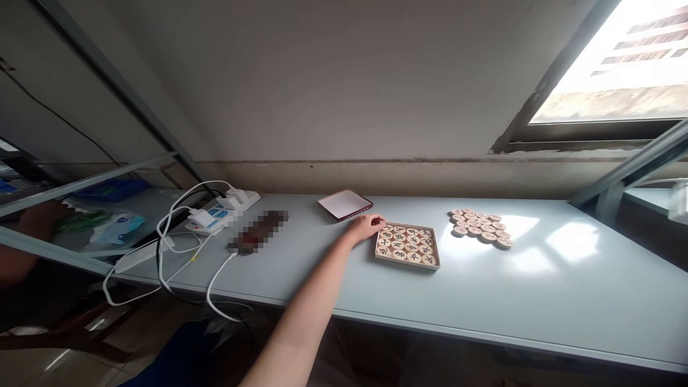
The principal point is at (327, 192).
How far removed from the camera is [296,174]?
61.8cm

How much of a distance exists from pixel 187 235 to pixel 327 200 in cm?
42.2

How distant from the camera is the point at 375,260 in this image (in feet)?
1.133

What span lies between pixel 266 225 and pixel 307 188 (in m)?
0.248

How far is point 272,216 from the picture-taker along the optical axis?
479 millimetres

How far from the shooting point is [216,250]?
1.352 ft

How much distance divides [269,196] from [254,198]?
0.052 metres

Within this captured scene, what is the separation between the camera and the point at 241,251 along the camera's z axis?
0.442 meters

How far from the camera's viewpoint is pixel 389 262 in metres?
0.339

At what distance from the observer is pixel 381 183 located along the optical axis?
589 mm

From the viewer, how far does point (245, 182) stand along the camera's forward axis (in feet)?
2.257

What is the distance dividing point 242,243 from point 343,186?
396 millimetres

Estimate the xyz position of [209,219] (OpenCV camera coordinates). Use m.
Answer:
(-0.328, 0.098, 0.466)

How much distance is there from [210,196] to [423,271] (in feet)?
2.456

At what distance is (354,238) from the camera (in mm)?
355

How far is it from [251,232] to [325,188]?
314 mm

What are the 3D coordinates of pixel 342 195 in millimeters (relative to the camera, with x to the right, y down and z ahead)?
(49, 11, 534)

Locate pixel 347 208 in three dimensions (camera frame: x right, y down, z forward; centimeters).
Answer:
(5.7, 5.8, 47.4)
